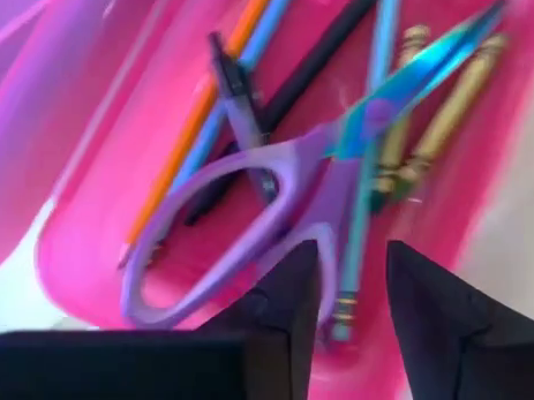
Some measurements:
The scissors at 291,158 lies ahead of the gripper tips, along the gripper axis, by 5.0 cm.
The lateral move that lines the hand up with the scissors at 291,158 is 2.3 cm to the left.
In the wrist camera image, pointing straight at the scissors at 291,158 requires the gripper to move up.
